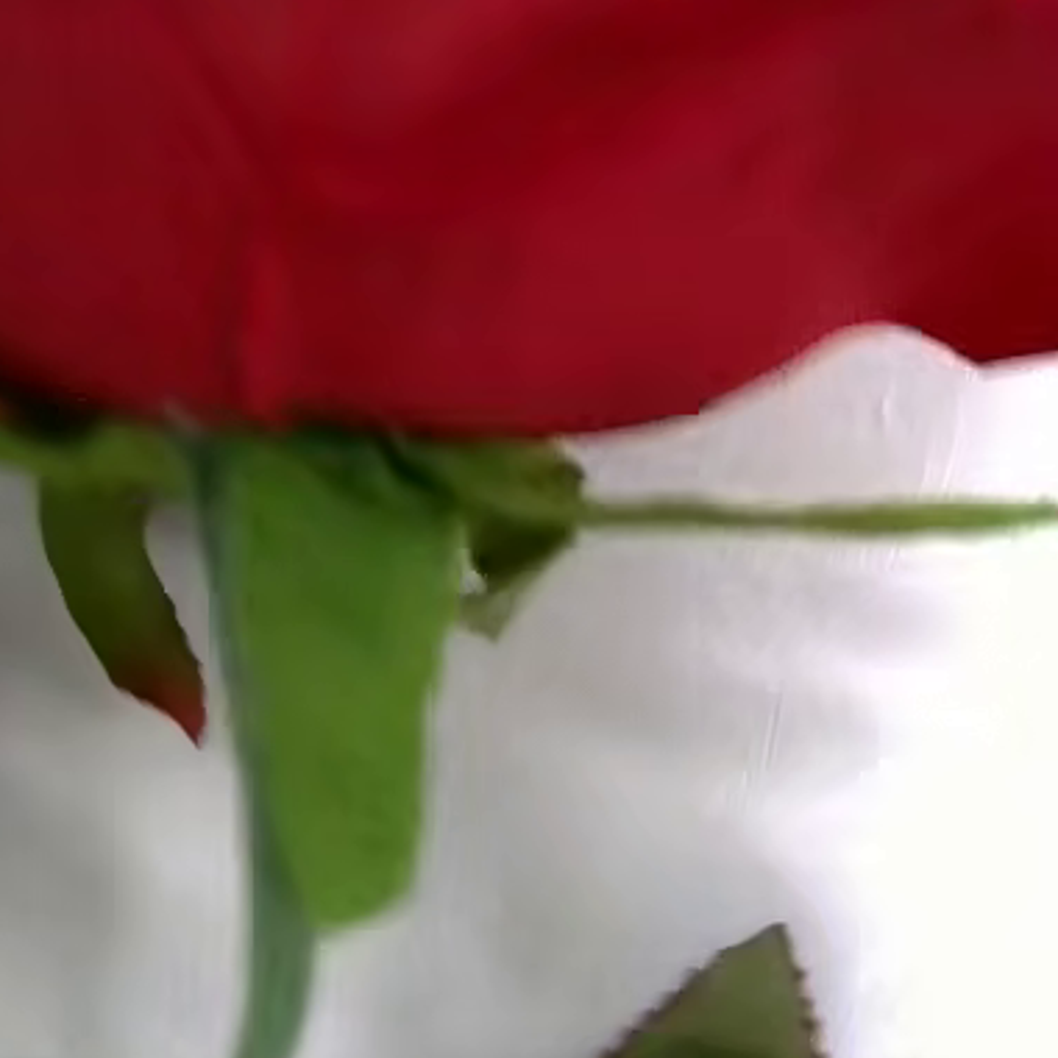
Q: If I poke the leaf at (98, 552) on its left side, will it slide toward the centre of the photo? Answer in JSON.
A: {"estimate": "yes"}
Q: The leaf would vanish from the frame earliest under a pan in which direction, right or left? Answer in JSON.
A: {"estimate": "right"}
